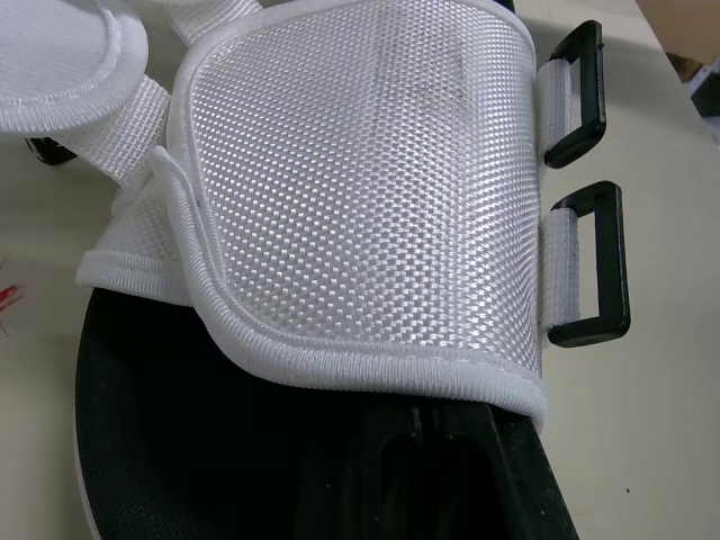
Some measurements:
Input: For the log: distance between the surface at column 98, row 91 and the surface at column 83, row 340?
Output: 5.7 cm
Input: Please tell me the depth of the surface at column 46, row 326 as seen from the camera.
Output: 11.7 cm
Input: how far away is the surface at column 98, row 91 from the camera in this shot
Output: 9.5 cm
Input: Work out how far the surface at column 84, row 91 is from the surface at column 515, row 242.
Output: 9.4 cm
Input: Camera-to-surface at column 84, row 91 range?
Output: 9.3 cm
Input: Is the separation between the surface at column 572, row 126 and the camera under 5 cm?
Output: no
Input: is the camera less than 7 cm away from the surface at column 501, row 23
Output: no
